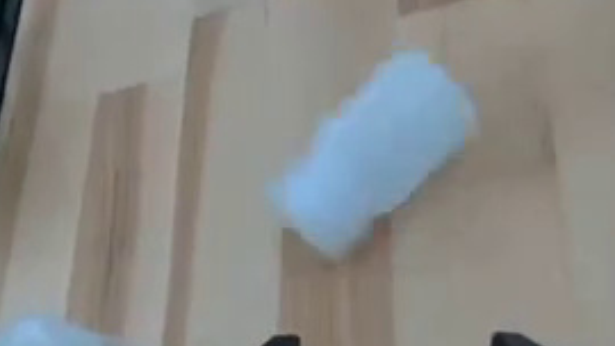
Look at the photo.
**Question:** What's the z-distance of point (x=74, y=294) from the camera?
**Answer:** 272 mm from the camera.

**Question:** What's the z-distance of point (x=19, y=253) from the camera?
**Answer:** 293 mm from the camera.

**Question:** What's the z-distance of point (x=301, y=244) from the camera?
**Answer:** 241 mm from the camera.

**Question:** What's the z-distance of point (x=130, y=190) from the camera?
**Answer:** 283 mm from the camera.

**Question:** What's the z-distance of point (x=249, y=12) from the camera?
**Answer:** 299 mm from the camera.

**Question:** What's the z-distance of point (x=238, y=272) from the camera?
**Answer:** 247 mm from the camera.

